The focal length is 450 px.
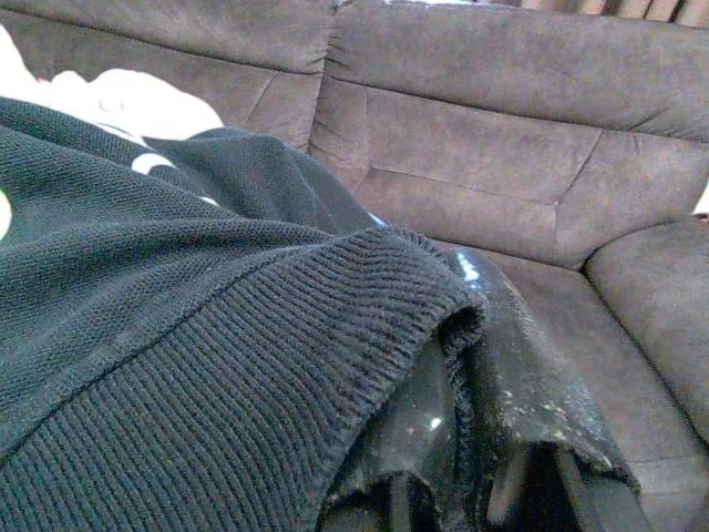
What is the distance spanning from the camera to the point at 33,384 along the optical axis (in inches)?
2.99

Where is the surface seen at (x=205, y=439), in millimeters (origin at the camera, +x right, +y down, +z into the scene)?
(-22, 26, 64)

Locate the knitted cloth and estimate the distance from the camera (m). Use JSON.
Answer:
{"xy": [223, 365], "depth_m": 0.070}

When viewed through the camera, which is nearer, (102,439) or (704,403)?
(102,439)

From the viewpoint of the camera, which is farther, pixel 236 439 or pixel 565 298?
pixel 565 298

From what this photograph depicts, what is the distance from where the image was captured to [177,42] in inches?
39.21

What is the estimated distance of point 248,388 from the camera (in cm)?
6.6

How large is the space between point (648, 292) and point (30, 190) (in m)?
0.937

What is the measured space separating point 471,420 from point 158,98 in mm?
888

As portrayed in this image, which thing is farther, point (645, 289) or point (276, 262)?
point (645, 289)

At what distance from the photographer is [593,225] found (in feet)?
3.128

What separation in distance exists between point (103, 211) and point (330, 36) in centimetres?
101.5

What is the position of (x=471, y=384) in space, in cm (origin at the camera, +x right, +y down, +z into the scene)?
(1.6, 1.8, 6.3)

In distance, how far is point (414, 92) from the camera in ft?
3.211

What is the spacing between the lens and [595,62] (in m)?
0.921

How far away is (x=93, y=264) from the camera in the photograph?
0.095m

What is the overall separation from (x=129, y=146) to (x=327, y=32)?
3.207ft

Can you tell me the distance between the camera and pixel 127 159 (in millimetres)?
139
